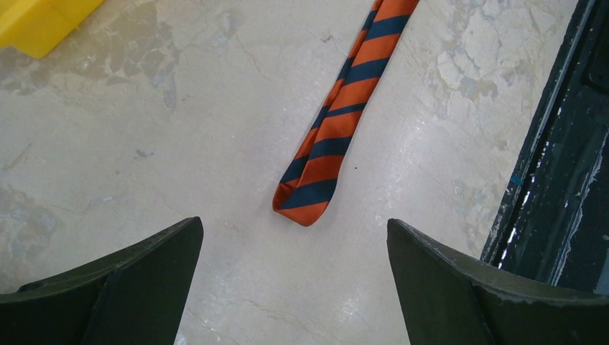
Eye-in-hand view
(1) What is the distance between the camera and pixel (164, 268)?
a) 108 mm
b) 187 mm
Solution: a)
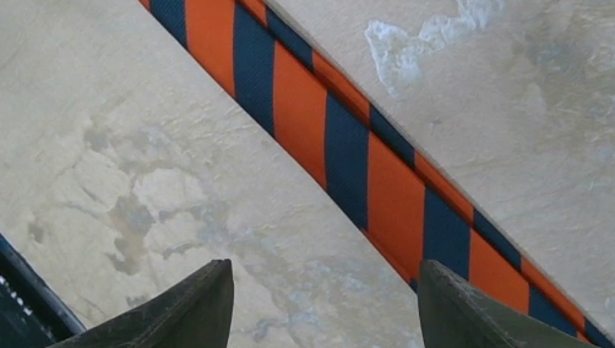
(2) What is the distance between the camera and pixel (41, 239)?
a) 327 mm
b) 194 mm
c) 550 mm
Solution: a)
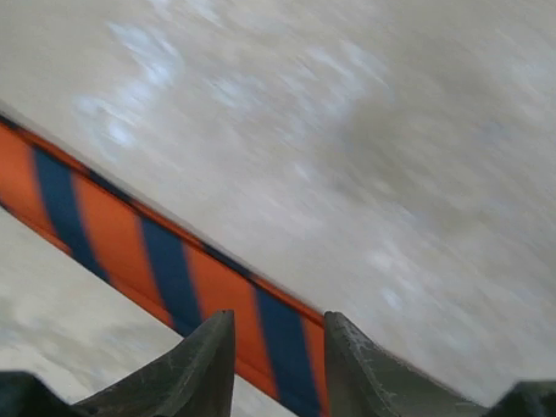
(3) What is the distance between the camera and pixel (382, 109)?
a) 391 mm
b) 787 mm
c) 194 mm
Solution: c)
